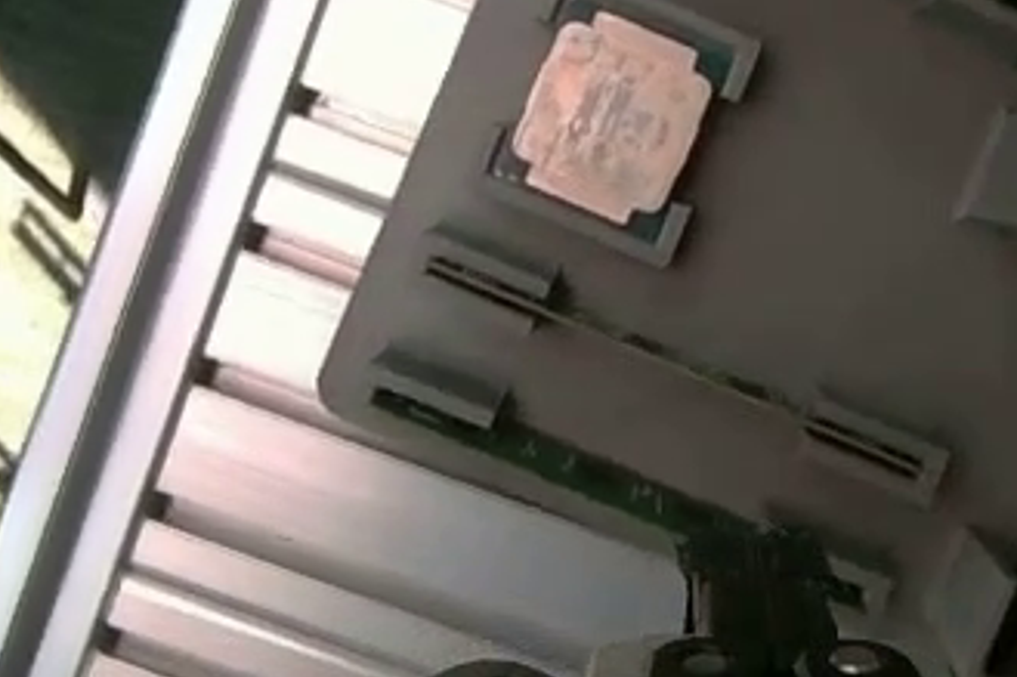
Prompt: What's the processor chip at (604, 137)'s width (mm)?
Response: From the image, the width of the processor chip at (604, 137) is estimated at 43 millimetres.

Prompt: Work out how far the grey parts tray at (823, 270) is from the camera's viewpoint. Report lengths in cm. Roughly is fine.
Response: The distance between the lens and the grey parts tray at (823, 270) is 33 centimetres.

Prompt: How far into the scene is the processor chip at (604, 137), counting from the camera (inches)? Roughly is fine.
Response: The processor chip at (604, 137) has a depth from the camera of 12 inches.

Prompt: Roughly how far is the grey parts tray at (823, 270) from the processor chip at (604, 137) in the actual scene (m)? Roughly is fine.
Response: The distance from the grey parts tray at (823, 270) to the processor chip at (604, 137) is 0.07 metres.

